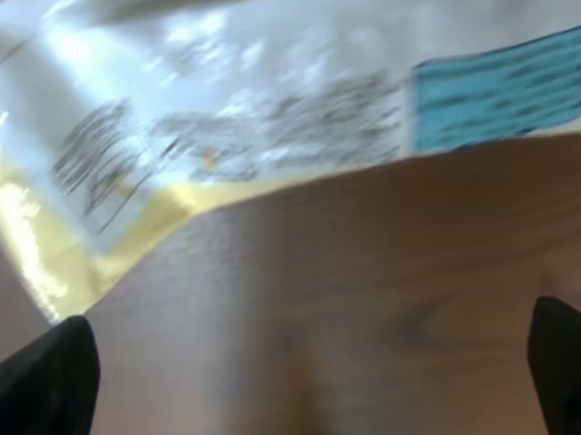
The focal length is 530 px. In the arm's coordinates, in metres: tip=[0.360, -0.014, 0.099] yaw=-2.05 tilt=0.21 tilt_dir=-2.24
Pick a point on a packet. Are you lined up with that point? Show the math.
Packet: pixel (272, 50)
Spot straight below the gripper: (240, 123)
Error right in the image ≈ 0.012 m
Error up in the image ≈ 0.027 m
Image right, in the arm's axes = (cos(yaw), sin(yaw)) = (cos(-2.05), sin(-2.05)) = (-0.461, -0.887)
Image up, in the arm's axes = (-sin(yaw), cos(yaw)) = (0.887, -0.461)
Move = error right · image right + error up · image up = 0.012 · (-0.461, -0.887) + 0.027 · (0.887, -0.461) = (0.018, -0.023) m
New position = tip + move = (0.360, -0.014) + (0.018, -0.023) = (0.378, -0.037) m
Length of the move = √(0.018² + (-0.023)²) = 0.029 m
Lined up (within 0.02 m)? 0.029 ≥ 0.02, so no
